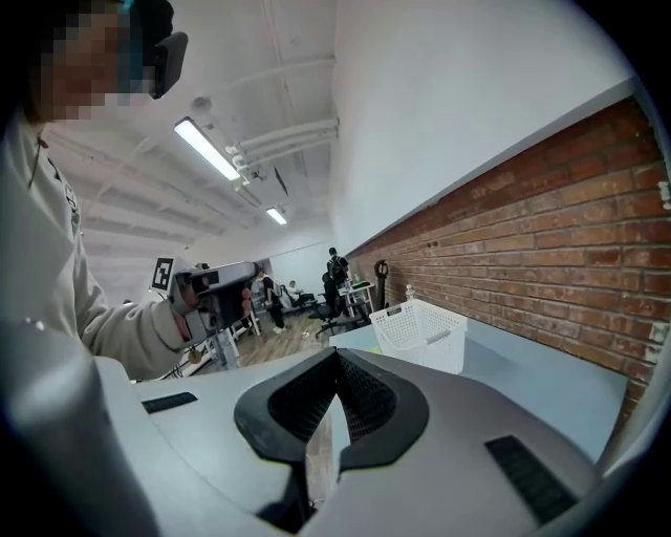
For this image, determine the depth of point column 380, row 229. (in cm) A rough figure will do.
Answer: Maybe 136 centimetres.
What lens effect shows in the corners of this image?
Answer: Dark, rounded vignetting
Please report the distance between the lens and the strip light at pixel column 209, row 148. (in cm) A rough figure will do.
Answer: Roughly 117 centimetres from the viewpoint.
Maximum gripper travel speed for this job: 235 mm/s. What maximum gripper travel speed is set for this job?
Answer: 235 mm/s
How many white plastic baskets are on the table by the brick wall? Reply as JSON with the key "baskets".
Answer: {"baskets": 1}
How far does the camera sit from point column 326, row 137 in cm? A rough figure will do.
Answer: Approximately 156 centimetres.
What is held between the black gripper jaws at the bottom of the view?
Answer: Nothing
